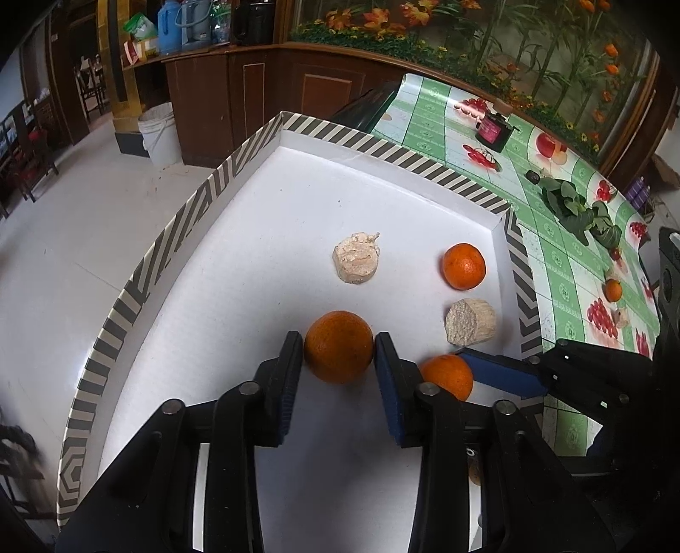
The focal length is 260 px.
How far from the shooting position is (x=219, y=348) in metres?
0.12

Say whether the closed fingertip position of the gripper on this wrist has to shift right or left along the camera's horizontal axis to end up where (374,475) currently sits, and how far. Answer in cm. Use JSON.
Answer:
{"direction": "right", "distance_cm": 1.9}

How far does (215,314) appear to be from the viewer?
13.2 centimetres

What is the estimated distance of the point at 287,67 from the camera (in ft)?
3.05

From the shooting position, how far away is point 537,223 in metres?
0.26

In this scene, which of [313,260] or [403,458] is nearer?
[403,458]

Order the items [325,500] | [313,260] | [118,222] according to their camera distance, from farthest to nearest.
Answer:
[118,222] → [313,260] → [325,500]

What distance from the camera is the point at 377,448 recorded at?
4.45 inches

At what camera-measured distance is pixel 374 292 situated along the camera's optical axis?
0.16m

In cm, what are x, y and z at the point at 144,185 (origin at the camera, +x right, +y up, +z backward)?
(-117.9, 57.0, -121.9)

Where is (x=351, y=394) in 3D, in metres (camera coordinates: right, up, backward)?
(0.008, -0.060, -0.127)

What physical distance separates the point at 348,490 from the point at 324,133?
0.820ft

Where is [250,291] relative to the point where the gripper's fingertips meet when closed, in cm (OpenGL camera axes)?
(-4.9, 2.8, -1.3)

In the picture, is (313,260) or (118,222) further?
(118,222)

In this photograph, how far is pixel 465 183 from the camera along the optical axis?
200 mm

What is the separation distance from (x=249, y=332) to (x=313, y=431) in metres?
0.06

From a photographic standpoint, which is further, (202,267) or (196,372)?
(202,267)

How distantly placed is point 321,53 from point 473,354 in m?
1.28

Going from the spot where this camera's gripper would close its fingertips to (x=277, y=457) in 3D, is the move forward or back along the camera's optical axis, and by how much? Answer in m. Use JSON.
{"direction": "back", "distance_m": 0.028}

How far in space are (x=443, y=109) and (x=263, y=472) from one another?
1.935ft

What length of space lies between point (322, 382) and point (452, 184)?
19.0 centimetres

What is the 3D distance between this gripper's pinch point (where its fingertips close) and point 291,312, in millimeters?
32

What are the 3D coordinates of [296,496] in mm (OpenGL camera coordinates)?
(-20, -105, -93)

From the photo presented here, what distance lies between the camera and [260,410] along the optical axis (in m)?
0.07

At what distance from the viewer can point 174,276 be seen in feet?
0.43

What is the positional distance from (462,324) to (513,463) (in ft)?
0.35

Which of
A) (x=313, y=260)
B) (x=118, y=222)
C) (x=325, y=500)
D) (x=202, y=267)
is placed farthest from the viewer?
(x=118, y=222)
